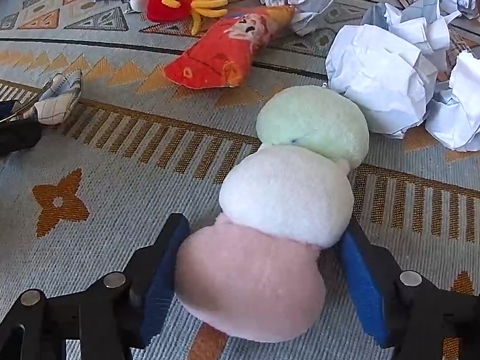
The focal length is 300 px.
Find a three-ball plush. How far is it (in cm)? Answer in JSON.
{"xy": [295, 187], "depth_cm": 10.2}
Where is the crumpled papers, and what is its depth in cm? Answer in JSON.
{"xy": [413, 83], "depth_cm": 12.0}
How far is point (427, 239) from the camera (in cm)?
11.9
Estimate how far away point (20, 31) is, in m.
0.252
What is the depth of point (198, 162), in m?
0.147
